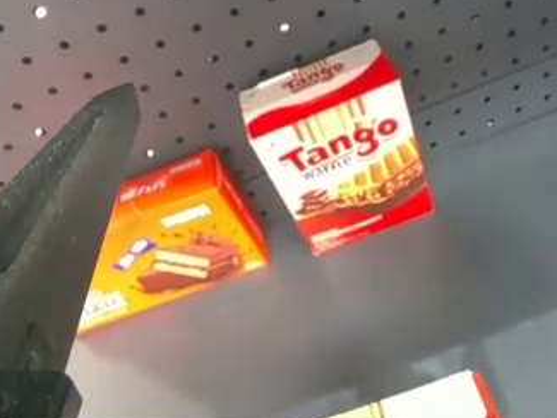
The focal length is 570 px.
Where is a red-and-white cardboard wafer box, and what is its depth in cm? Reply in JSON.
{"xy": [324, 113], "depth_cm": 30.9}
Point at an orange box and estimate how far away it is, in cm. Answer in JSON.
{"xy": [184, 244], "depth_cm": 36.0}
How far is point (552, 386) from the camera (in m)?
0.31
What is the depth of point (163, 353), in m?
0.38
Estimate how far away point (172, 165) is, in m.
0.36
